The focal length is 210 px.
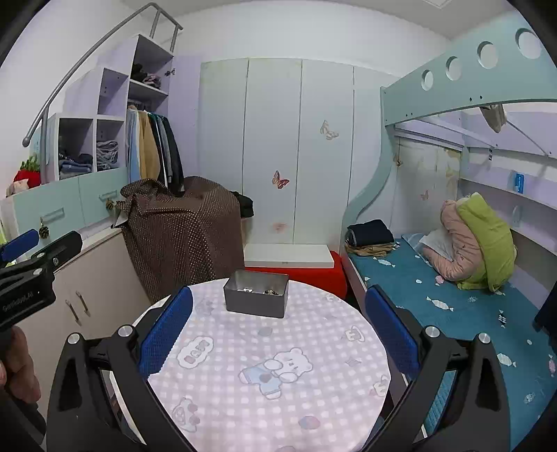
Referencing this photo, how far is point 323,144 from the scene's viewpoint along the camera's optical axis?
145.4 cm

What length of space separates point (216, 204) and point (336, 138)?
98.2 centimetres

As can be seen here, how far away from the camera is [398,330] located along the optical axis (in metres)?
0.071

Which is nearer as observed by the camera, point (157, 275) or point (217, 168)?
point (157, 275)

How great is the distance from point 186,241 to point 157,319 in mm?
865

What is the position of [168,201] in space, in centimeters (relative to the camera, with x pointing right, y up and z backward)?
(-58.1, 13.2, -103.0)

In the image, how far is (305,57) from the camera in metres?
1.238

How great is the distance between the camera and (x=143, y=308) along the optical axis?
1.015 metres

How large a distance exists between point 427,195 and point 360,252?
2.765ft

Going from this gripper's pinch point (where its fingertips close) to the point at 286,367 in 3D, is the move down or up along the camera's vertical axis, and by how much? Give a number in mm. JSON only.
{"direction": "down", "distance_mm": 226}

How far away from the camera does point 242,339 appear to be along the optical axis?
1.337 feet

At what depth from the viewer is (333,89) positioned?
1.313 meters

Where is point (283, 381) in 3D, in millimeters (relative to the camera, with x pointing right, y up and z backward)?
(9, -273, -306)

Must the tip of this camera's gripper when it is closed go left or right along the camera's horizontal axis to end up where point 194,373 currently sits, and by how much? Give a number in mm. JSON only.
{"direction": "left", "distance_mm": 156}

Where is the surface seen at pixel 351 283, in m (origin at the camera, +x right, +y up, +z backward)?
(0.484, -0.382, -1.340)

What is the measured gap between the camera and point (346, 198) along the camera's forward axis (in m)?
1.565

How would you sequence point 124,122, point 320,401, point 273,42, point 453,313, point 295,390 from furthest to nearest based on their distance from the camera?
point 273,42 > point 124,122 > point 453,313 > point 295,390 > point 320,401

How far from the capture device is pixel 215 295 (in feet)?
1.821

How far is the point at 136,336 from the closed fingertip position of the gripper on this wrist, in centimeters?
8.8

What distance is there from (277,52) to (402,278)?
178.3 cm

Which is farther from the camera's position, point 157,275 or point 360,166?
point 360,166

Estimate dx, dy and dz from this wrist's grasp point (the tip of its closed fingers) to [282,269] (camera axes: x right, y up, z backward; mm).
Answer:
(27, -244, -1264)

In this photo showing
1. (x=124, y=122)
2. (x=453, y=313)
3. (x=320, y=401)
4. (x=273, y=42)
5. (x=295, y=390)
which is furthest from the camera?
(x=273, y=42)

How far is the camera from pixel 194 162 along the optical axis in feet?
4.811

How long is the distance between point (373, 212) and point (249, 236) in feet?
3.280

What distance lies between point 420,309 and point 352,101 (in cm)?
143.0

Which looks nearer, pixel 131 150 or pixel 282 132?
pixel 131 150
